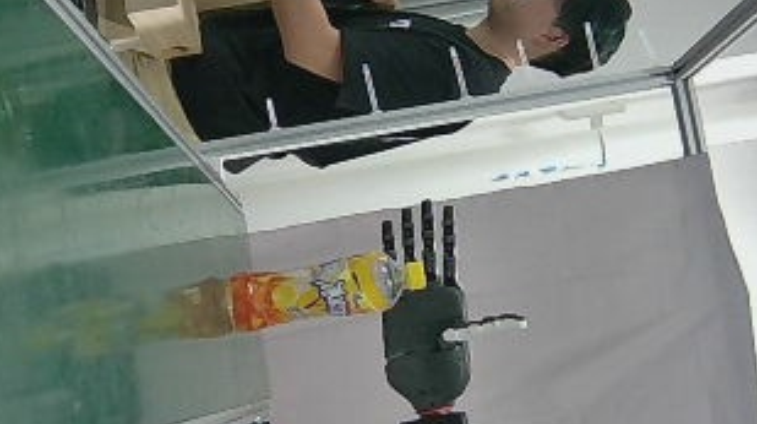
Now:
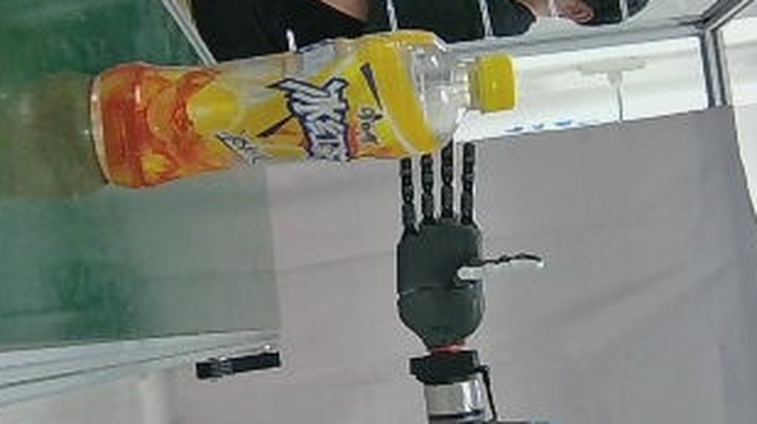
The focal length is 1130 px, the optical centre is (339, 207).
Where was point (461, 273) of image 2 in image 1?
[446, 335]
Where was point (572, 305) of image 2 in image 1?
[560, 358]
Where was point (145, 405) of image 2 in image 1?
out of view
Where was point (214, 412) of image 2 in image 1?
out of view
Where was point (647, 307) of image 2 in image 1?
[635, 357]
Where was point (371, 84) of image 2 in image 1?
moved
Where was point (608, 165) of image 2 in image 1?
[589, 218]
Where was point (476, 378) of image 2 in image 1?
out of view
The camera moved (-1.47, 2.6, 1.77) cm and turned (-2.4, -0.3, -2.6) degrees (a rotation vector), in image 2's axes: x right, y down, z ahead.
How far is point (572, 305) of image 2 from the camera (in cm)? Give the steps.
In image 1: (560, 358)
Lens distortion: small
With the camera's turn undone = (560, 358) rotated by (2.4, 0.3, 2.6) degrees = (559, 320)
Disparity in y = 320 - 305 = 15 px
Pixels from centre = 320 - 207 = 113 px
Depth = (focal length * move down - pixels from centre * move ahead) / disparity = (1130 * 2.6 - 113 * 1.77) / 15 = (2938 - 200.01) / 15 = 2737.99 / 15 = 182.5 cm
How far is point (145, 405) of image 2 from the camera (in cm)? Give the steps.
In image 1: out of view, so can't triangulate
Estimated depth ~ 155.0 cm
